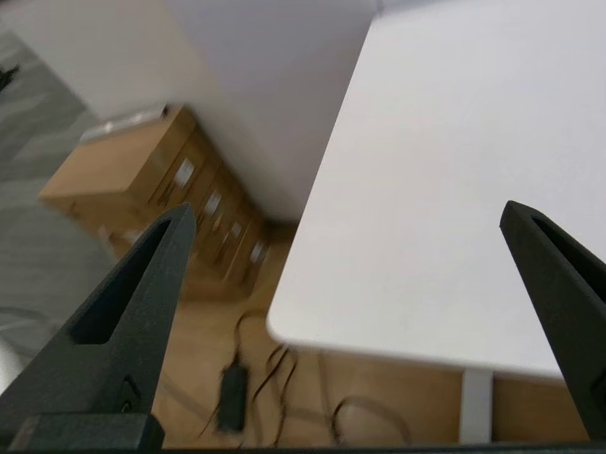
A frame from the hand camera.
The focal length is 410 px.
Operator: Please determine whether the spot at pixel x=517, y=417 is closer to the camera than the spot at pixel x=71, y=241.
[1] No
[2] Yes
Robot: [2] Yes
Operator: I want to know how far the spot at pixel x=257, y=424 is from the spot at pixel x=517, y=417.
[1] 1028 mm
[2] 650 mm
[3] 1625 mm
[4] 411 mm
Robot: [2] 650 mm
Operator: need distance the spot at pixel x=207, y=434 to the spot at pixel x=38, y=292
[1] 1207 mm
[2] 690 mm
Robot: [1] 1207 mm
Operator: Please tell me whether the spot at pixel x=38, y=292 or the spot at pixel x=257, y=424 is farther from the camera.
[1] the spot at pixel x=38, y=292
[2] the spot at pixel x=257, y=424
Robot: [1] the spot at pixel x=38, y=292
Operator: Give me the range from the camera to the spot at pixel x=240, y=388.
[1] 349 mm
[2] 642 mm
[3] 1180 mm
[4] 2170 mm
Robot: [3] 1180 mm
Operator: From this vantage point, how far off is the spot at pixel x=207, y=434?
[1] 1685 mm
[2] 770 mm
[3] 1139 mm
Robot: [3] 1139 mm
